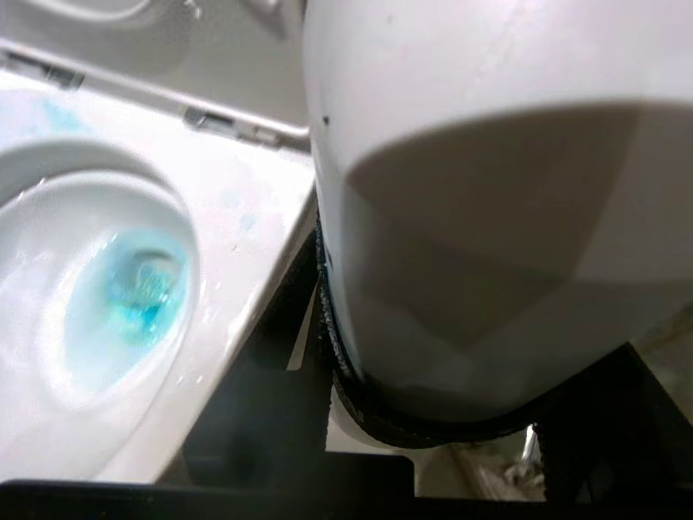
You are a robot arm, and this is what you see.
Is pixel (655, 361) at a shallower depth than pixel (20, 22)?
No.
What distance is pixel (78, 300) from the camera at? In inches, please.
Roughly 23.5 inches.
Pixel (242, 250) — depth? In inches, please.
Roughly 17.6 inches.
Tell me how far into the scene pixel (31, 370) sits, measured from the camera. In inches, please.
Roughly 22.0 inches.
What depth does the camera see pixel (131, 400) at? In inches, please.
Roughly 21.4 inches.
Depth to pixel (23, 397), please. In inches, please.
Roughly 21.4 inches.
